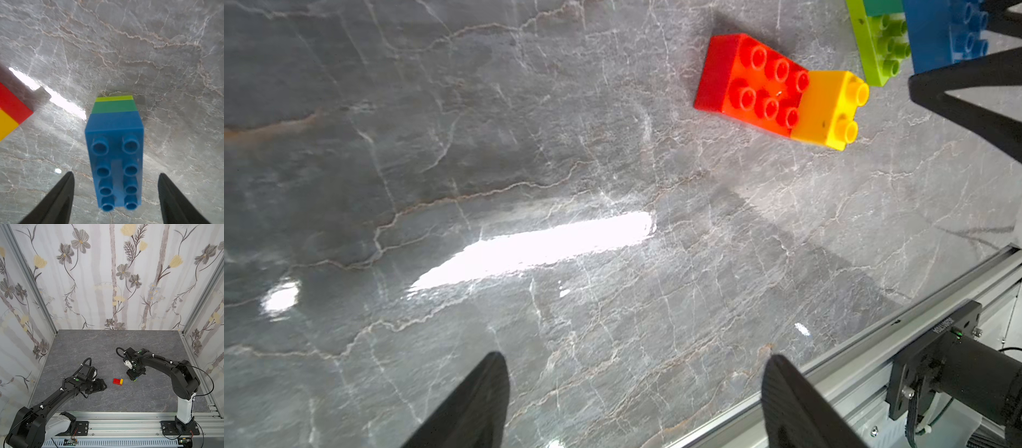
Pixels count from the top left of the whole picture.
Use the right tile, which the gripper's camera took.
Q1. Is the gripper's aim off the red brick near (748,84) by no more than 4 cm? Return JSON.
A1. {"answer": false}

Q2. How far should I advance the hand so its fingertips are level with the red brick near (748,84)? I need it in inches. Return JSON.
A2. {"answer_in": 3.7}

